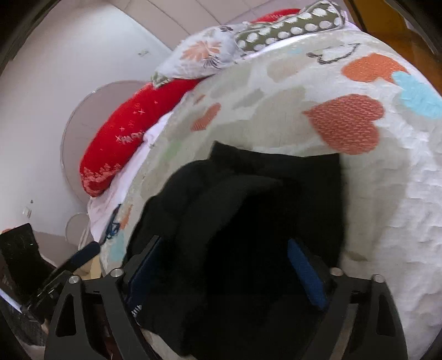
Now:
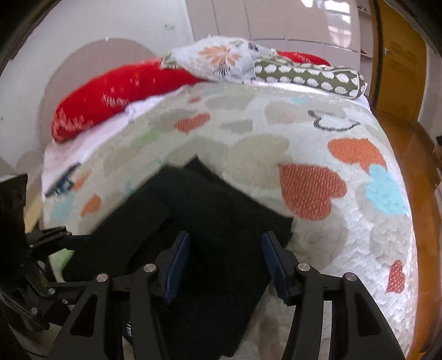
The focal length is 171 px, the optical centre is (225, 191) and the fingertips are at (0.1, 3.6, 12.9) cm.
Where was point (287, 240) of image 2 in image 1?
[345, 185]
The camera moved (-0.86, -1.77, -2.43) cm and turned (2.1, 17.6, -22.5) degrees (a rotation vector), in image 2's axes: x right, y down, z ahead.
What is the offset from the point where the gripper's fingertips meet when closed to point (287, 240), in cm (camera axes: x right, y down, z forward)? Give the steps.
In image 1: (345, 185)
Lens distortion: too large to triangulate
Estimated depth ≈ 14.7 cm
Right of the camera ≈ 5.8 cm
Down from the camera ≈ 4.6 cm
Offset = (right, down, depth) - fingertips = (5.8, 4.6, 14.7) - (0.1, 3.6, 12.9) = (5.7, 1.0, 1.8) cm
Is that point where the fingertips would close? no
